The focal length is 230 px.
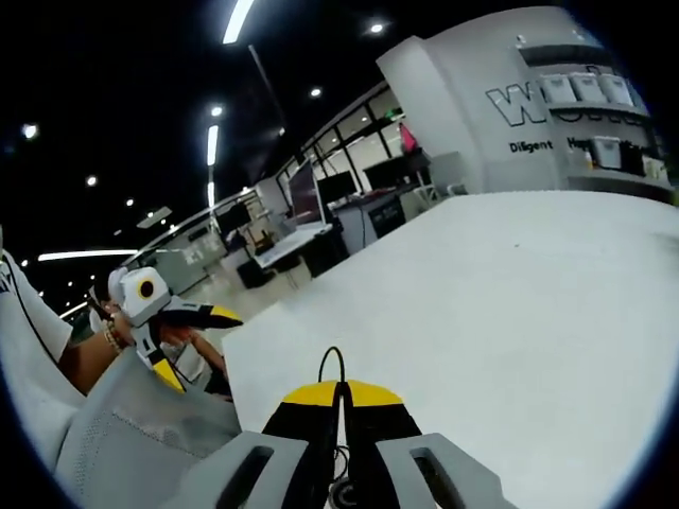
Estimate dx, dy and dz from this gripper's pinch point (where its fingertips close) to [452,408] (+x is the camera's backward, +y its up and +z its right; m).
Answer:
(-0.046, -0.077, 0.105)

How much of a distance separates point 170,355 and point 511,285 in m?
1.036

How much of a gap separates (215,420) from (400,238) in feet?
2.240

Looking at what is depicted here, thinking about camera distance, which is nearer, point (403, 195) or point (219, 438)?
point (219, 438)

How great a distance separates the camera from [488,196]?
774 millimetres

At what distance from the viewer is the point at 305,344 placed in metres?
0.374

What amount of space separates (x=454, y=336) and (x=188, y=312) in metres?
0.360

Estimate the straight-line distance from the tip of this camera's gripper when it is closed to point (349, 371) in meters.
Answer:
0.172

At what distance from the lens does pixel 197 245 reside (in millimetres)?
4299

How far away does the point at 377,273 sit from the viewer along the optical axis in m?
0.531

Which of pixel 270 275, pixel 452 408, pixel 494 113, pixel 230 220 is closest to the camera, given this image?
pixel 452 408

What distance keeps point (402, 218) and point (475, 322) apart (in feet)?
6.968

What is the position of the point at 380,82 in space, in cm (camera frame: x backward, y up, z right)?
(-244.1, 277.7, 56.4)

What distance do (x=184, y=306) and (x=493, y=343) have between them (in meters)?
0.410

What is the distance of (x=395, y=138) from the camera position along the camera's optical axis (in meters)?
2.966

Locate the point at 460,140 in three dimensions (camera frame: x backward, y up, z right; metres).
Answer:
(-1.762, 1.298, 1.196)

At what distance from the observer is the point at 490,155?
1.634m

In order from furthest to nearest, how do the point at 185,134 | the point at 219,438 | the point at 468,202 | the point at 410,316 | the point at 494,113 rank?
the point at 185,134 > the point at 494,113 > the point at 468,202 > the point at 410,316 > the point at 219,438

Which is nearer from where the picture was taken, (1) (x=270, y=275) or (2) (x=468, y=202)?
(2) (x=468, y=202)

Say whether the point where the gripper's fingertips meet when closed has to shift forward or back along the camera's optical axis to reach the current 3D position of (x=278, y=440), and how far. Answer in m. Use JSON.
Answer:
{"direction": "back", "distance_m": 0.076}

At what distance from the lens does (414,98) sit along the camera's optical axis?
1.842 m

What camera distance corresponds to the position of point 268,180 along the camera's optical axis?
455.4 cm

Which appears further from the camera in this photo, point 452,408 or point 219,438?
point 219,438

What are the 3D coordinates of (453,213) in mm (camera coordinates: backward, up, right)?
(-731, 202, 406)

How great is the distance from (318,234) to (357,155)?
3584mm

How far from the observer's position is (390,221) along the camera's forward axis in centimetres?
220.8

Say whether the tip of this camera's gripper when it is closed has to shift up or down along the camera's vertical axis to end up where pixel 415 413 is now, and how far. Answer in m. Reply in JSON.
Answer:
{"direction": "down", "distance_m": 0.085}
